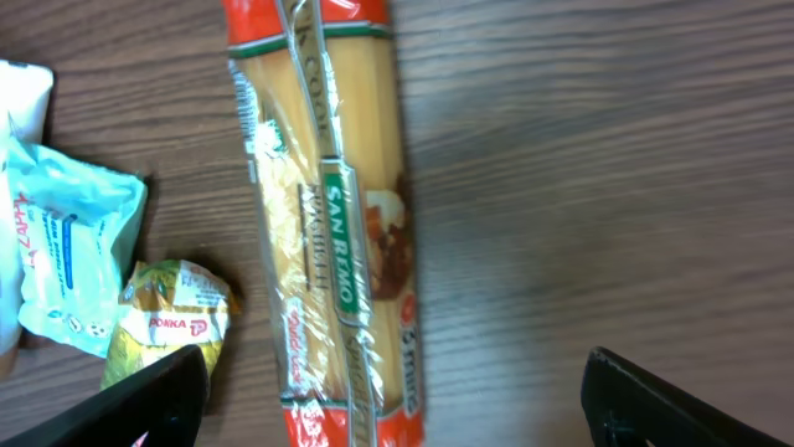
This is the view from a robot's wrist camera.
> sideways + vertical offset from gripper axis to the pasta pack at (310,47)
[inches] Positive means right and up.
-1.4, 2.7
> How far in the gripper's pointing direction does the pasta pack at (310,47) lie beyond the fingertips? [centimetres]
10.9
